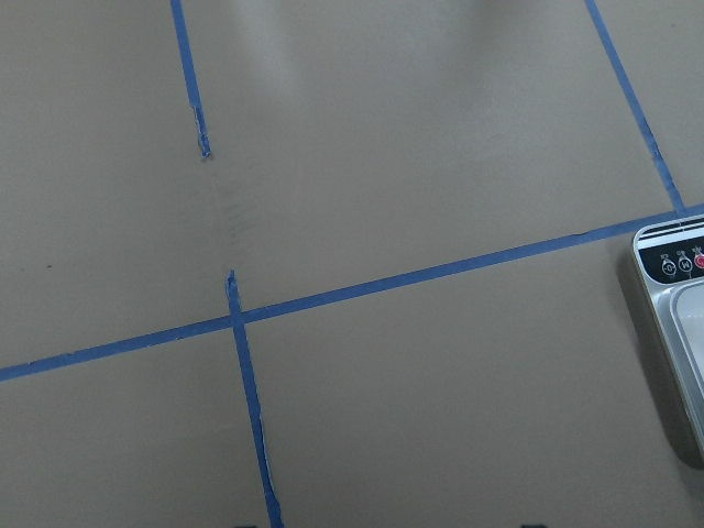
Q1. What's the distance to the point at (507,385) from the camera position (centimetres)?
A1. Approximately 41.7 centimetres.

Q2. farther from camera: the scale at pixel (673,319) or the point at (452,88)?
A2. The point at (452,88) is the more distant one.

Q3. Which is farther out, the point at (31,409) or the point at (697,128)?
A3. My answer is the point at (697,128).

Q4. Estimate depth: the point at (78,119). Measure in centimetres.
A4. Maybe 46.3 centimetres.

